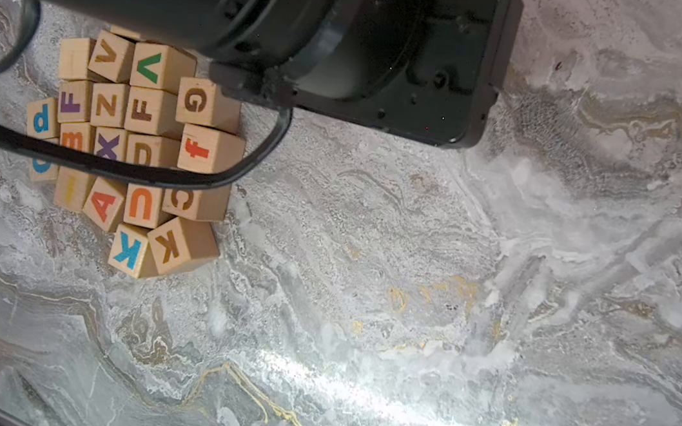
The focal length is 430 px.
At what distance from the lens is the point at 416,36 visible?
13.5cm

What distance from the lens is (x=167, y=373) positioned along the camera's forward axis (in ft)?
1.16

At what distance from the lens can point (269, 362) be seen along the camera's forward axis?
1.042 ft

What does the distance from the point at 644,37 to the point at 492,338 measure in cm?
18.6

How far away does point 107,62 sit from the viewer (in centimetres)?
34.6

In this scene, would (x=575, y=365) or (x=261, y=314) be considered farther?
(x=261, y=314)

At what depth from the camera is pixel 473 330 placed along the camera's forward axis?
26.2 centimetres

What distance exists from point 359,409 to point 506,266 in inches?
5.21

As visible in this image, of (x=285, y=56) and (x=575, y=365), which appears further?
(x=575, y=365)

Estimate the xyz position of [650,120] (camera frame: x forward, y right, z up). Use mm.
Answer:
(227, 176, 49)

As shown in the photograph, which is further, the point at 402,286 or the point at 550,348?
the point at 402,286

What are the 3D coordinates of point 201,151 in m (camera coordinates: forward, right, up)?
(0.310, -0.092, 0.039)

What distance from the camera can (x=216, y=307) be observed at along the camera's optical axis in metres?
0.34

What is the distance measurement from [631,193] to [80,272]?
41.7 cm

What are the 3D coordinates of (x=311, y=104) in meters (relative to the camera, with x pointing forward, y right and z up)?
(0.163, -0.010, 0.037)

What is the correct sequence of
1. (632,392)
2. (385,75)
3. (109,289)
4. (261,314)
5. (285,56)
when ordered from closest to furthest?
(285,56), (385,75), (632,392), (261,314), (109,289)

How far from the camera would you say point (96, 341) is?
0.38 m

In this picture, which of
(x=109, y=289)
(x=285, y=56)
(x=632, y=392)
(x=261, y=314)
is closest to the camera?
(x=285, y=56)

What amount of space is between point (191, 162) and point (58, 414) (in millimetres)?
248

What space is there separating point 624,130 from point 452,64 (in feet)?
0.54

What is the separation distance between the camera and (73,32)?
40.5 centimetres

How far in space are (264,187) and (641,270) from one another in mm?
248

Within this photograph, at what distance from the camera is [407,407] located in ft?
0.91
